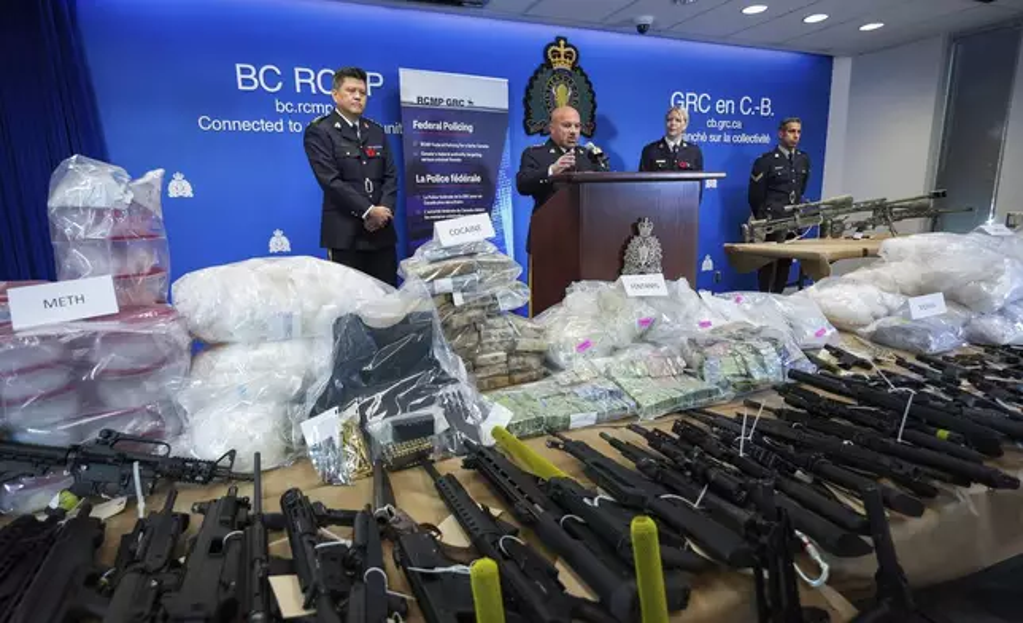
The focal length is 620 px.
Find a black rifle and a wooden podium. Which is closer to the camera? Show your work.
Black rifle: at (904, 452), depth ~ 151.5 cm
Wooden podium: at (610, 228), depth ~ 272.0 cm
Comparison: 151.5 < 272.0
Closer: black rifle
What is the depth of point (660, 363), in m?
2.013
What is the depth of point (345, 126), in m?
4.010
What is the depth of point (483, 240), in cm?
211.5
